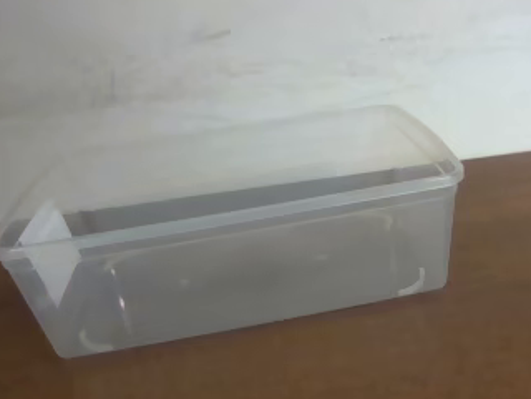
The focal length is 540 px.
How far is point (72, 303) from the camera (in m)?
0.35
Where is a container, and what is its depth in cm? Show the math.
Position in the image: (176, 238)
Endpoints: (5, 267), (454, 188)
Apparent span = √((454 − 5)² + (267 − 188)²) = 456 px
Real span ≈ 28.5 cm
Depth = focal length × real span / apparent span = 540 × 28.5 / 456 = 33.8 cm
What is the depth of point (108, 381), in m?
0.36
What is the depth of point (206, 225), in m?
0.33
